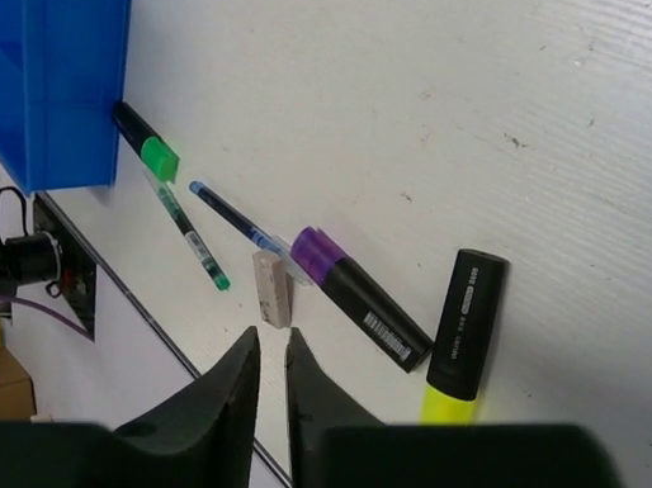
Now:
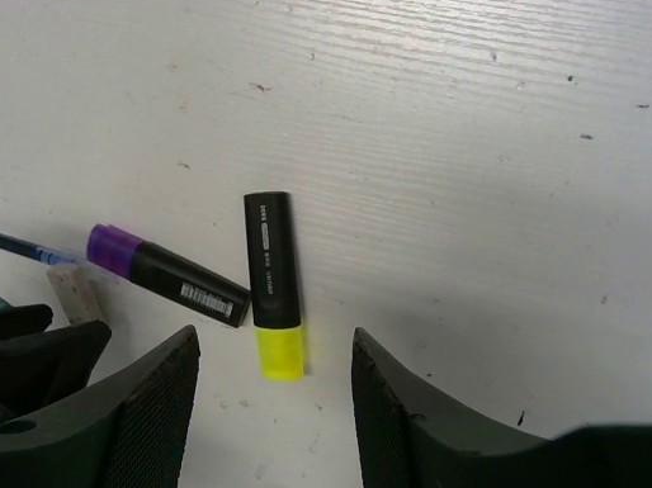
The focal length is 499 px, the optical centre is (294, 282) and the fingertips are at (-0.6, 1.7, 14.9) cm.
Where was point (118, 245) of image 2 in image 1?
[321, 253]
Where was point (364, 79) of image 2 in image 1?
out of view
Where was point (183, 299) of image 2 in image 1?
[364, 326]
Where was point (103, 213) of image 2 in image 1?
[316, 216]
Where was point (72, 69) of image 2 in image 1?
[329, 74]
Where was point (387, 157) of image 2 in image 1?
[646, 263]
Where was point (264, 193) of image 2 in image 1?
[482, 254]
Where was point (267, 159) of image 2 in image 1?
[496, 219]
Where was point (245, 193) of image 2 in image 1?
[461, 246]
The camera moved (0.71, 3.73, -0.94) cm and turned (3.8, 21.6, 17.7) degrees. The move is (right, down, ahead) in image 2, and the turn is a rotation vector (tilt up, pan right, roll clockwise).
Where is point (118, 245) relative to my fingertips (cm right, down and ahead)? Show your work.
Match in image 1: (321, 253)
Lens distortion: small
Corrected for the turn = (321, 253) rotated by (-3.8, -21.6, -17.7) degrees = (125, 308)
Parallax in y = 308 - 245 = 63 px
Pixels from centre = 308 - 282 = 26 px
Depth = (focal length × move down - pixels from centre × move ahead) / parallax = (499 × 3.73 - 26 × (-0.94)) / 63 = (1861.27 - (-24.44)) / 63 = 1885.71 / 63 = 29.9 cm
Right of the camera = (x - centre x) × depth / focal length = (118 - 294) × 29.9 / 499 = -10.5 cm
Down from the camera = (y - centre y) × depth / focal length = (245 - 282) × 29.9 / 499 = -2.2 cm
From the fingertips = (right, down, depth) - fingertips = (-10.5, -2.2, 29.9) - (-0.6, 1.7, 14.9) = (-9.9, -3.9, 15.0) cm
If I closed now, would that point be between the fingertips? no
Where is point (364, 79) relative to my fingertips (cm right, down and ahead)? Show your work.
Match in image 1: out of view, so can't triangulate
Depth by eye ≈ 23.2 cm
Right of the camera = (x - centre x) × depth / focal length = (364 - 294) × 23.2 / 499 = 3.3 cm
Down from the camera = (y - centre y) × depth / focal length = (79 - 282) × 23.2 / 499 = -9.4 cm
From the fingertips = (right, down, depth) - fingertips = (3.3, -9.4, 23.2) - (-0.6, 1.7, 14.9) = (3.9, -11.1, 8.3) cm
If I closed now, would that point be between the fingertips? no
